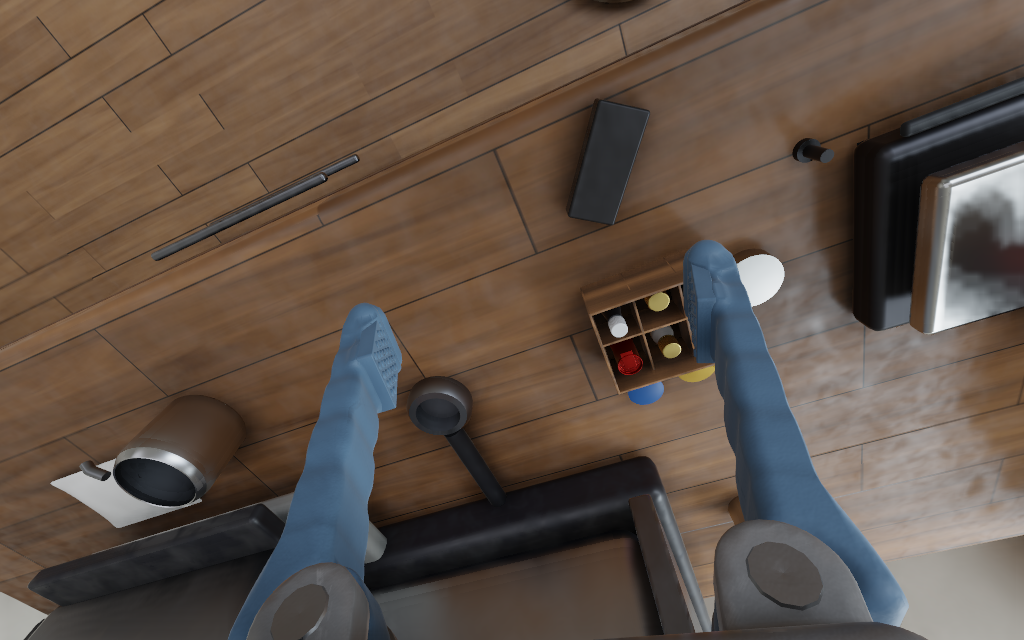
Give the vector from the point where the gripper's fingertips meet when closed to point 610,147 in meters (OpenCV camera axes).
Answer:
(0.085, -0.157, 0.218)

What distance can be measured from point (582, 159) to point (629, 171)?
0.05 m

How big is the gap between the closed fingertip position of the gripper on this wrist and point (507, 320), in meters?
0.34

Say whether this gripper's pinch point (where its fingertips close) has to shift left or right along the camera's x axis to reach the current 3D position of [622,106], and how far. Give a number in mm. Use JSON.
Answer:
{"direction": "right", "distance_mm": 91}

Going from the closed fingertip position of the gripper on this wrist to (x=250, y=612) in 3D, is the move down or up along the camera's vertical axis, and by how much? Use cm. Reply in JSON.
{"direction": "down", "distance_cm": 5.8}

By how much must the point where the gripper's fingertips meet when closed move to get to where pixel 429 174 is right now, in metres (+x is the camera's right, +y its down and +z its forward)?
(-0.093, -0.144, 0.254)

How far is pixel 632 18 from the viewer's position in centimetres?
109.7

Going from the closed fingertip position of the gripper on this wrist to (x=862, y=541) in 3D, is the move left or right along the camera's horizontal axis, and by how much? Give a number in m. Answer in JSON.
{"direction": "right", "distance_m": 0.045}

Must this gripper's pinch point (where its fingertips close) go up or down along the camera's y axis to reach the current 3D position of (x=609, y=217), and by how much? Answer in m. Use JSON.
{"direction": "up", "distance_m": 0.099}

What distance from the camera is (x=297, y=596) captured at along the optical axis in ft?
0.24

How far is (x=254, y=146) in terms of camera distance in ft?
4.12

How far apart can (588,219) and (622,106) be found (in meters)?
0.11

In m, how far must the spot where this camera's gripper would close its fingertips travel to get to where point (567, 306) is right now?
0.34

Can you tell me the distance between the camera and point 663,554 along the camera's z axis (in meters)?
0.47

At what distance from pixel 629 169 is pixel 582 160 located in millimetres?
47

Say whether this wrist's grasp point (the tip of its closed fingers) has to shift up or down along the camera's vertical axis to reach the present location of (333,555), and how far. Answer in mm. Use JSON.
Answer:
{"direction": "down", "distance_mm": 54}

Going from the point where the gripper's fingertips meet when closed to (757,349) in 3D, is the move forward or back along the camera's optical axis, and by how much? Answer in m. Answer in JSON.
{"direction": "back", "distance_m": 0.069}

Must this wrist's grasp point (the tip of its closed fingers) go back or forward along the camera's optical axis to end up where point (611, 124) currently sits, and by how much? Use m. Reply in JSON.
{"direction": "forward", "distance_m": 0.208}

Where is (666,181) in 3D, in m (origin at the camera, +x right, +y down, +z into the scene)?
(0.161, -0.144, 0.435)

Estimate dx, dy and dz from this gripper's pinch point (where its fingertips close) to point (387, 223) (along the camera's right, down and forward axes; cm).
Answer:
(-14.4, -10.0, 28.1)
